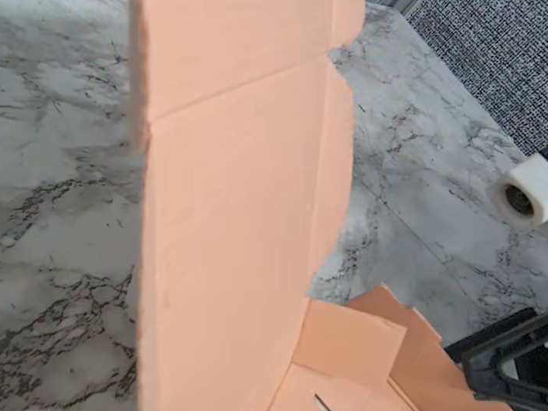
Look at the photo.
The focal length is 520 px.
The depth of the spot at <420, 162> exceeds that of the spot at <17, 249> by 0.301 metres.
In this image, the depth of the spot at <72, 254> is roughly 0.224 metres.
From the lens, the spot at <418, 233> is about 0.434 metres away.
The spot at <418, 233> and the spot at <72, 254> sit about 0.286 metres from each other.
Along the camera's viewing axis, the spot at <22, 349> is 0.185 metres out.
